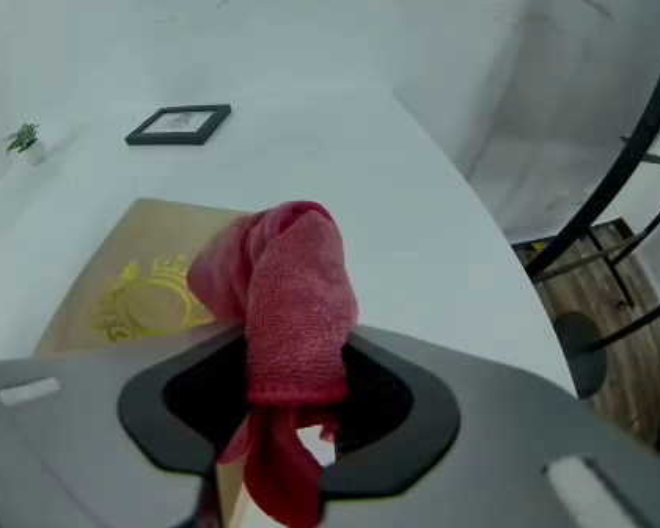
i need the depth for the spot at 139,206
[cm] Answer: 15.5 cm.
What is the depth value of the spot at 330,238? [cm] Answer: 10.1 cm.
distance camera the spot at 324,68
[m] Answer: 0.328 m.
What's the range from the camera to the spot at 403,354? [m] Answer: 0.082 m.
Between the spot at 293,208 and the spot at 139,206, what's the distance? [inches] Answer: 5.9 in.
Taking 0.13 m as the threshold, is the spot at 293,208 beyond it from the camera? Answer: No.
